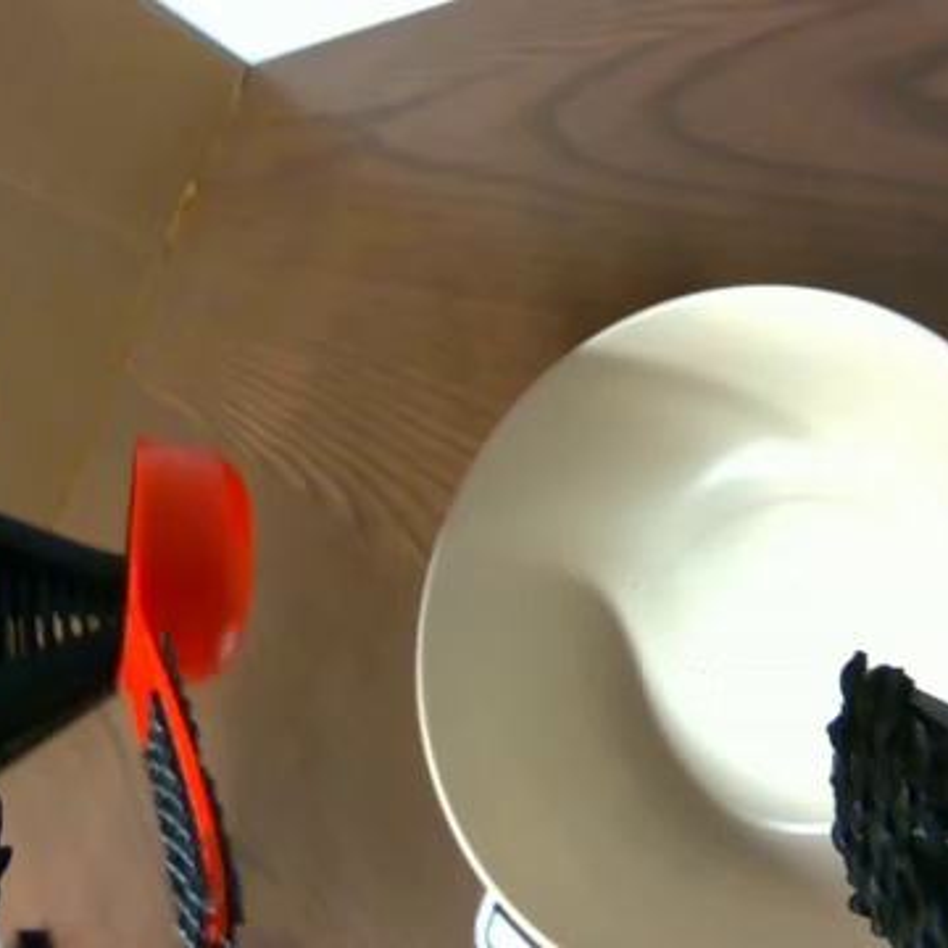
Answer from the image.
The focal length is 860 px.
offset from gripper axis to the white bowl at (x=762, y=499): right by 114 mm, then down by 44 mm
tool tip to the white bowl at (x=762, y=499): 201 mm
